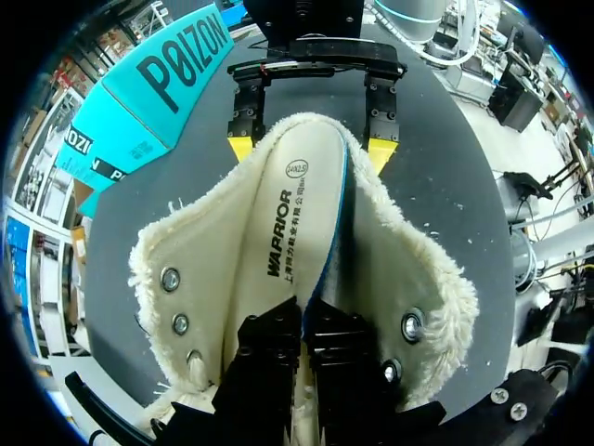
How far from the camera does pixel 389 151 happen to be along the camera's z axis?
11.0 cm

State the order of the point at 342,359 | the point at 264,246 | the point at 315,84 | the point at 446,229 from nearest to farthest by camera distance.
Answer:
the point at 342,359 → the point at 264,246 → the point at 446,229 → the point at 315,84

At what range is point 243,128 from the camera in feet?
0.391

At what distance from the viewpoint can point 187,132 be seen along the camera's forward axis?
0.213 m

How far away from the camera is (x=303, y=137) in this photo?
0.386ft

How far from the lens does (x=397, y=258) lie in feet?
0.196

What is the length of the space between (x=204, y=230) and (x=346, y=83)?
0.764ft

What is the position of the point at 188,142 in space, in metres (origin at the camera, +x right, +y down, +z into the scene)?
(-0.147, -0.111, 0.204)

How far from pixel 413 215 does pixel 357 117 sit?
110mm

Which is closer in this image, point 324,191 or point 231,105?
point 324,191

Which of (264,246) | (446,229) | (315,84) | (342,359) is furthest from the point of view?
(315,84)

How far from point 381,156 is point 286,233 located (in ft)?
0.251

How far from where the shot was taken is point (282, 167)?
0.114 m

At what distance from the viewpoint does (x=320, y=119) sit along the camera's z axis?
0.119 metres

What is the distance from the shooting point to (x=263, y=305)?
94 millimetres

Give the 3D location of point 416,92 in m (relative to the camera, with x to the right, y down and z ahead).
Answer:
(0.141, -0.170, 0.169)

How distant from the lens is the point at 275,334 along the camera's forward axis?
7.1cm

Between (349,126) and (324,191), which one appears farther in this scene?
(349,126)

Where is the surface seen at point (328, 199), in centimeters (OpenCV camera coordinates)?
(1.4, -1.6, 10.6)

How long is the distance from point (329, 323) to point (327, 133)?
0.361ft

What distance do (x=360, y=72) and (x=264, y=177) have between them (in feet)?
0.712

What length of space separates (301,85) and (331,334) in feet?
0.841

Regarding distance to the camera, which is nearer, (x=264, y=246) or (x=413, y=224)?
(x=264, y=246)
